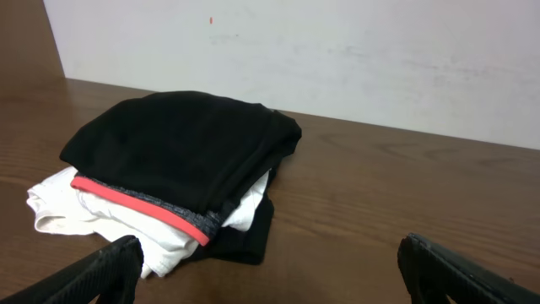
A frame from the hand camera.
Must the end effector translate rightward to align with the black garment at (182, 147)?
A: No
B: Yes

A: No

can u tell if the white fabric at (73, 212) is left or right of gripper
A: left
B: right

A: left

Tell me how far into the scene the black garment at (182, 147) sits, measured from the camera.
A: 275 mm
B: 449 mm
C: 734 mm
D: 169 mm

A: 275 mm

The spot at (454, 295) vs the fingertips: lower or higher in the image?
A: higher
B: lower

B: lower

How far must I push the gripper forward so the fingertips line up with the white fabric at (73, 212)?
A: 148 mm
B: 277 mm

A: 148 mm

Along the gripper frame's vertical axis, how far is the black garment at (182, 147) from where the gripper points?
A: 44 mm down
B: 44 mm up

A: 44 mm down

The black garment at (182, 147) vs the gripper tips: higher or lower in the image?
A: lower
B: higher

B: higher

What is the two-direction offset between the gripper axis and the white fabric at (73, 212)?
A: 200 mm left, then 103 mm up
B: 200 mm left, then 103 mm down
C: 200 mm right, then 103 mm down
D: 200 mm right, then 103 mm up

B: 200 mm left, then 103 mm down

